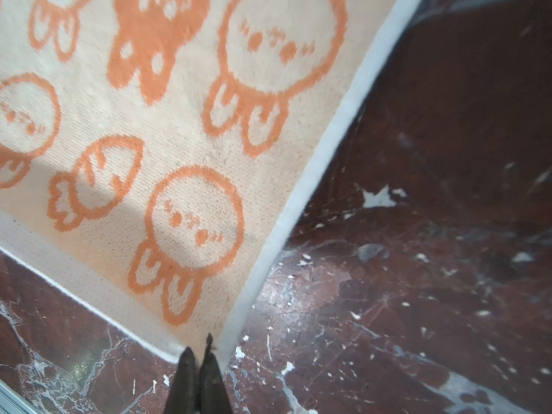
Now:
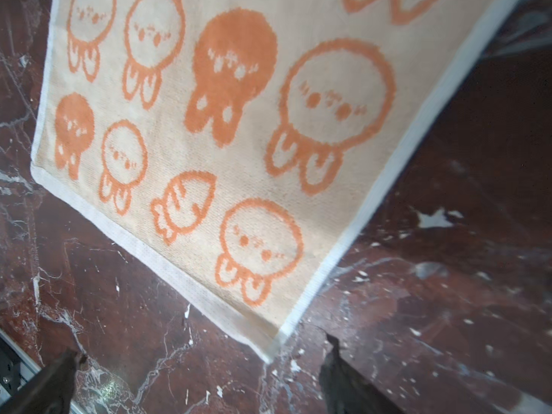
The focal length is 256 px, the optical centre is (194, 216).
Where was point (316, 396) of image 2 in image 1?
[260, 382]
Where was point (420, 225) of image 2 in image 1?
[365, 204]
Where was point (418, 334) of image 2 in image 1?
[358, 318]
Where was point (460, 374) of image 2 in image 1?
[395, 355]
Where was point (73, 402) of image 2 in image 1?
[19, 396]
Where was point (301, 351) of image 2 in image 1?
[246, 337]
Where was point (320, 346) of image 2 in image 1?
[264, 332]
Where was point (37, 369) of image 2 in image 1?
out of view
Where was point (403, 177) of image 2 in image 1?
[349, 151]
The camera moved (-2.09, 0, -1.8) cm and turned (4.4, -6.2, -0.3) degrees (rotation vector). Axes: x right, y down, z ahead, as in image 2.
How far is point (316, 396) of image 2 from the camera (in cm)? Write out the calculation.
In image 1: (260, 382)
Lens distortion: small, but non-square pixels can throw off triangulation
Estimated depth ≈ 16.3 cm
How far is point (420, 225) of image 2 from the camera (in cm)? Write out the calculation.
In image 1: (365, 204)
Lens distortion: small
With the camera's turn undone = (365, 204) rotated by (-4.4, 6.2, 0.3) degrees = (408, 225)
Disparity in x = 408 - 420 = -12 px
Pixels from centre = 408 - 194 = 214 px
Depth = (focal length × move right - pixels from centre × move ahead) / disparity = (256 × (-2.09) - 214 × (-1.8)) / (-12) = (-535.04 - (-385.2)) / (-12) = -149.84 / (-12) = 12.5 cm
